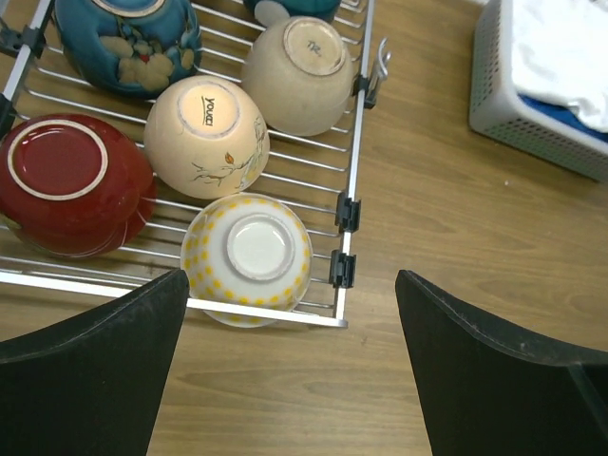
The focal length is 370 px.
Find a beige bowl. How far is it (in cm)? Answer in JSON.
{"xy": [299, 71], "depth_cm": 32.9}
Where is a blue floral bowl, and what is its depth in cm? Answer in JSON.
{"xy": [128, 37], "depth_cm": 29.2}
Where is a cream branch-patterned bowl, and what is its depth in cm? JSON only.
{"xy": [206, 132], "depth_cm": 28.8}
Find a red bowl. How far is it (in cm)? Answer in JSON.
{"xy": [67, 180], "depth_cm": 24.9}
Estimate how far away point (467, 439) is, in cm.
8.6
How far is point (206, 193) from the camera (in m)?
0.330
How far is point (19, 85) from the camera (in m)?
0.296
